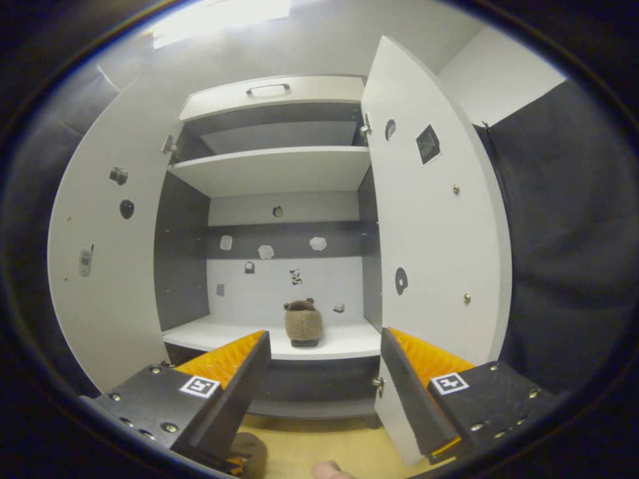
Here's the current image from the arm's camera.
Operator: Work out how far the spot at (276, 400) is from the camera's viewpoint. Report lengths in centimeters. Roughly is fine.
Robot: 38 centimeters
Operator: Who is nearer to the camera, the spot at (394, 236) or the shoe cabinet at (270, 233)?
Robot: The spot at (394, 236)
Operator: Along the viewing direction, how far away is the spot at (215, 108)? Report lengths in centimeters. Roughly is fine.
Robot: 43 centimeters
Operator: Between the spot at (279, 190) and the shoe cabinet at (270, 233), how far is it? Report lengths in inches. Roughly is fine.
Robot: 6 inches
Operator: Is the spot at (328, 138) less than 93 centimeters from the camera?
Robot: Yep
